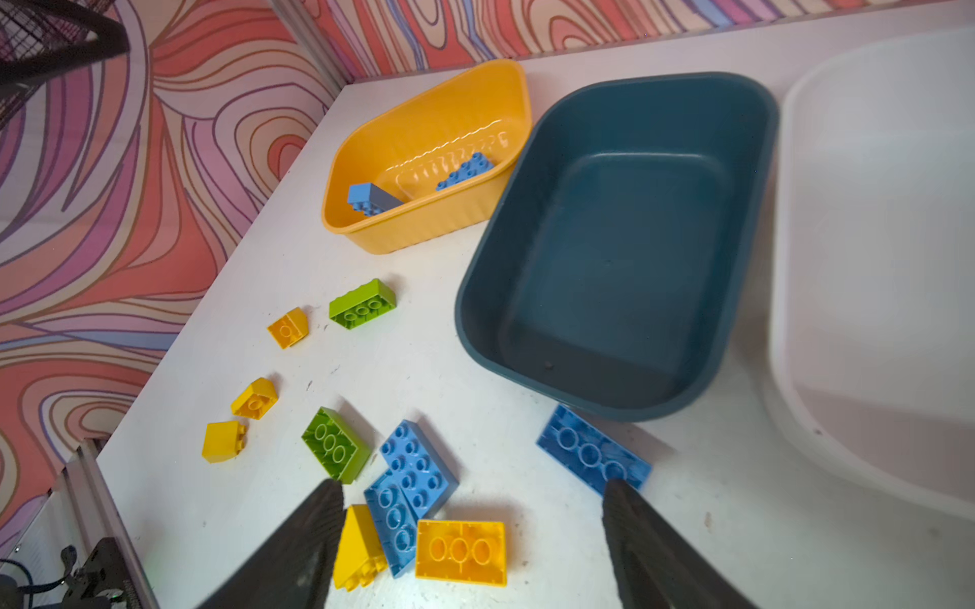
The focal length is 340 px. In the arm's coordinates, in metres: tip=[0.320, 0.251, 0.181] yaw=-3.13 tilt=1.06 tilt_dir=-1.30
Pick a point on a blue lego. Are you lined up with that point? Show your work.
Blue lego: at (593, 455)
Going straight down, the gripper lands at: (567, 510)
Gap right in the picture ~ 0.024 m
Gap up in the picture ~ 0.028 m
Picture right, in the arm's axes = (cos(yaw), sin(yaw)) = (cos(-3.13), sin(-3.13)) = (-1.000, -0.012)
Picture up, in the arm's axes = (-sin(yaw), cos(yaw)) = (0.012, -1.000)
Move = gap right * picture right + gap up * picture up = 0.024 * (-1.000, -0.012) + 0.028 * (0.012, -1.000) = (-0.024, -0.028) m
Target = tip + move = (0.320, 0.251) + (-0.024, -0.028) = (0.296, 0.223) m
Distance to move = sqrt((-0.024)**2 + (-0.028)**2) = 0.037 m
Lined up (within 0.02 m)? 0.037 >= 0.02, so no
